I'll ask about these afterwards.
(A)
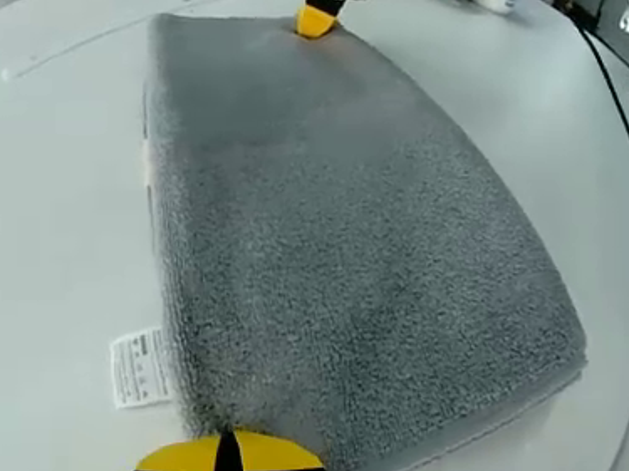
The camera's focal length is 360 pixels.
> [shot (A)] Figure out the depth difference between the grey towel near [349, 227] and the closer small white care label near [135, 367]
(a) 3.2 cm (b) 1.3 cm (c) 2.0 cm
(a) 3.2 cm
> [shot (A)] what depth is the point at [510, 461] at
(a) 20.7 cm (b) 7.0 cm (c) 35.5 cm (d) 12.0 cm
(d) 12.0 cm
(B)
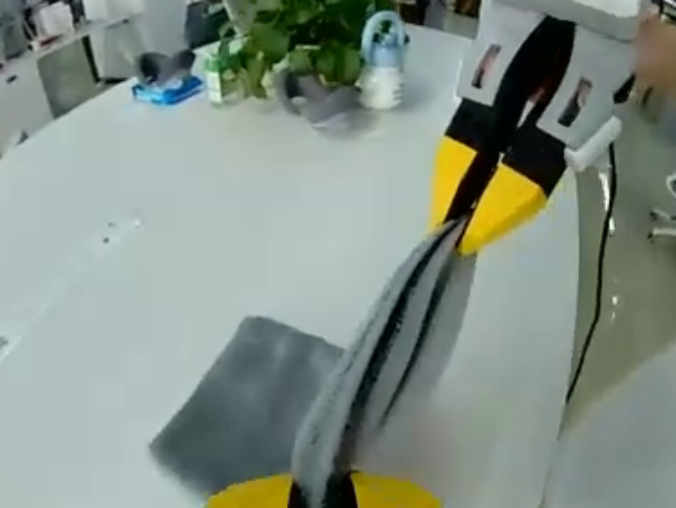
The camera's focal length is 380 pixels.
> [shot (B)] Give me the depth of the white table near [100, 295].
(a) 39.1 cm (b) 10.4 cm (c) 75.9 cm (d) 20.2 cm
(a) 39.1 cm
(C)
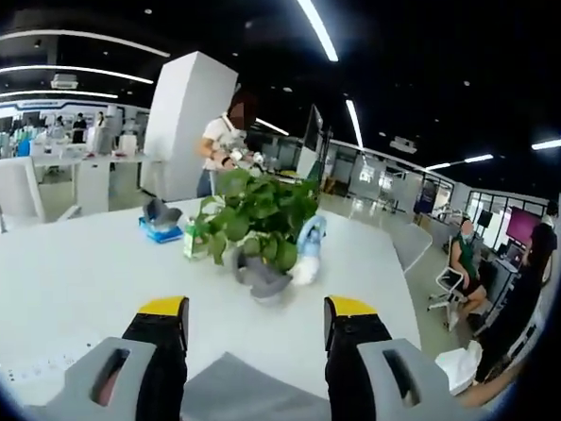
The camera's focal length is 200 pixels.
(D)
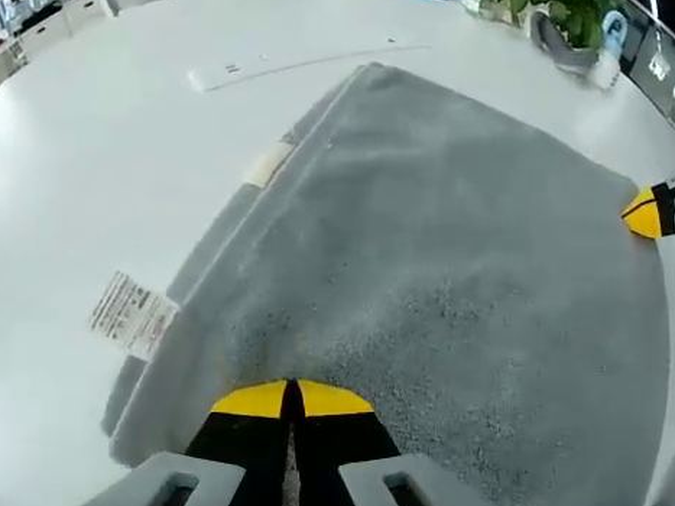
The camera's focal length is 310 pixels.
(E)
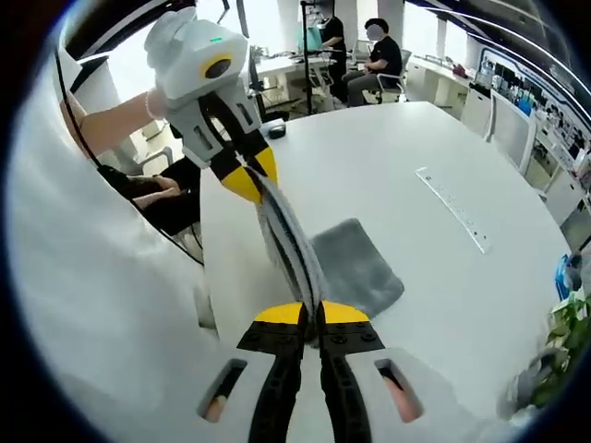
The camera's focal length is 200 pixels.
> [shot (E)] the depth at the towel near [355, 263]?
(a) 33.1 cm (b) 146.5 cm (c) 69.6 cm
(a) 33.1 cm
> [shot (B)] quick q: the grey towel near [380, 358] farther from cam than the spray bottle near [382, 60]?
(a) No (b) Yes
(a) No
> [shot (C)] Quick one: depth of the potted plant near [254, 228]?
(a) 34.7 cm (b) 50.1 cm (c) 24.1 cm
(b) 50.1 cm
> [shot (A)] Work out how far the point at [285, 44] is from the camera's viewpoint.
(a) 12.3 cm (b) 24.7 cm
(b) 24.7 cm
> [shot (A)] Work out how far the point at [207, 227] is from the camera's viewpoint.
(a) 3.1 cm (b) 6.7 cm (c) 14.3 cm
(c) 14.3 cm
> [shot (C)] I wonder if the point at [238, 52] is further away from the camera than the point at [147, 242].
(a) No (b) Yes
(b) Yes
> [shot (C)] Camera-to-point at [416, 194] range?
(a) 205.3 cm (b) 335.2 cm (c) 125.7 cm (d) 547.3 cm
(d) 547.3 cm
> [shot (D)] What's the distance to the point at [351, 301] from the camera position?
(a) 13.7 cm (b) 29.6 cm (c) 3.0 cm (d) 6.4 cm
(a) 13.7 cm
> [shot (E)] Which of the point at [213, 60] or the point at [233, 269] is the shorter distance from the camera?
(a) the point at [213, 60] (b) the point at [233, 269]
(a) the point at [213, 60]
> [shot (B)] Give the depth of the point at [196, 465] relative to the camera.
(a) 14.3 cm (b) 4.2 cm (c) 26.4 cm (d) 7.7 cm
(c) 26.4 cm
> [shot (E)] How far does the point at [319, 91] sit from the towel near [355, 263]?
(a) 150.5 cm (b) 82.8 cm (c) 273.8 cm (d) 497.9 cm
(c) 273.8 cm
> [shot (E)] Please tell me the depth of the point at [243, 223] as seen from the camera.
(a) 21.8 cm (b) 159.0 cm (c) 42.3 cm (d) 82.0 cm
(c) 42.3 cm
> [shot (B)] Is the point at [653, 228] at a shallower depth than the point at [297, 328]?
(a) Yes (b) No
(b) No
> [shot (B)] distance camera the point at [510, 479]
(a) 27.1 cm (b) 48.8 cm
(a) 27.1 cm
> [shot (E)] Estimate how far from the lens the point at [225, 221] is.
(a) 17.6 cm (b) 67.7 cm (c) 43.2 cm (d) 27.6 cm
(c) 43.2 cm
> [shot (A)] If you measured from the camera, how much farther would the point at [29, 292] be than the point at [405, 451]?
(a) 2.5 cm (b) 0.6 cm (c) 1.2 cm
(a) 2.5 cm
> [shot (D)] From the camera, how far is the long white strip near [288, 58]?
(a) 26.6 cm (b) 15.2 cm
(a) 26.6 cm
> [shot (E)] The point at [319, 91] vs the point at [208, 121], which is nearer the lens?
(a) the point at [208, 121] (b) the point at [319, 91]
(a) the point at [208, 121]
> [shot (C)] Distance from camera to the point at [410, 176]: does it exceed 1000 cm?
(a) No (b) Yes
(a) No
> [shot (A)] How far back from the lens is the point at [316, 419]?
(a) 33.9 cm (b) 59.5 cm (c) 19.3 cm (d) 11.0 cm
(d) 11.0 cm
